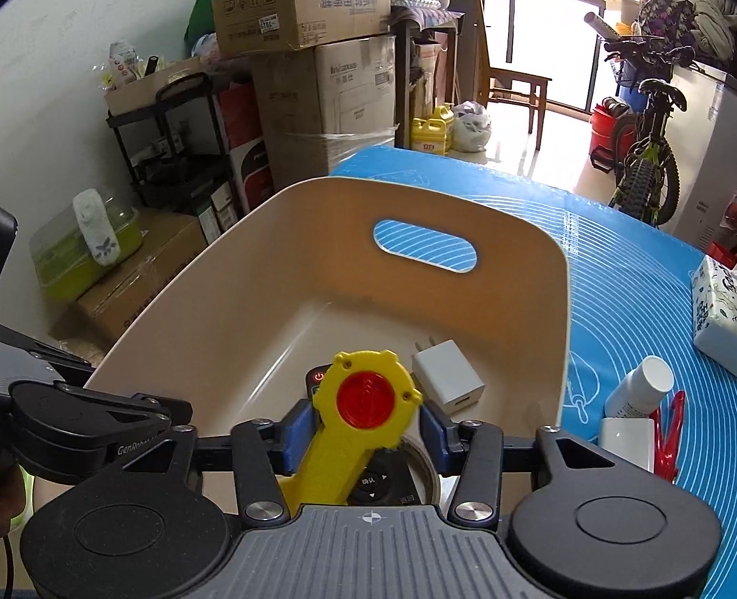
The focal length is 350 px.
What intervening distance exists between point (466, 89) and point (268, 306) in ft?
6.491

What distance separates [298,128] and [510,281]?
0.880 m

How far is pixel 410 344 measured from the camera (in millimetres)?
294

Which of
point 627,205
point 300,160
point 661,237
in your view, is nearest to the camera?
point 661,237

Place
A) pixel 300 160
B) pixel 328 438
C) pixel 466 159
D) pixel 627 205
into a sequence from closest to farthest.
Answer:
pixel 328 438 → pixel 627 205 → pixel 300 160 → pixel 466 159

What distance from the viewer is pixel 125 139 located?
88.3 cm

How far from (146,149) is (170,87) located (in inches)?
13.87

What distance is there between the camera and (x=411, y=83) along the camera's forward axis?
1.279m

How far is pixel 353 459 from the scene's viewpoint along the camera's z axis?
0.121 metres

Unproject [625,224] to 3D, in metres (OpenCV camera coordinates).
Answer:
(0.384, -0.121, 0.425)

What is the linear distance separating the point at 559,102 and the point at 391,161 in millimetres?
2859

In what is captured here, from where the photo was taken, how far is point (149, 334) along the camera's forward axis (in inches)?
6.90

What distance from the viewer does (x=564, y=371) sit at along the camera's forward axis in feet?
0.436

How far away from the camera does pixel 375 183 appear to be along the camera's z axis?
0.822ft

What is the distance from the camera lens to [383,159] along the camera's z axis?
0.550 meters

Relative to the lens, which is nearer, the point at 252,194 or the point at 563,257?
the point at 563,257

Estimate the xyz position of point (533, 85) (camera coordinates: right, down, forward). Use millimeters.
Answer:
(998, -1336, 1720)

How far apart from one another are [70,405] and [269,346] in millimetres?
190

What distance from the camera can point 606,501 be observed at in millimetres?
49

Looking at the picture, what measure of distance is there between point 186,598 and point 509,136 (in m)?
2.285

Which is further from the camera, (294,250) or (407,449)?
(294,250)

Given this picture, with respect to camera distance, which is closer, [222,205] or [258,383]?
[258,383]

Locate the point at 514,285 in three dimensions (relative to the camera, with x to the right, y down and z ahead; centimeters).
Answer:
(10.3, -1.1, 23.7)
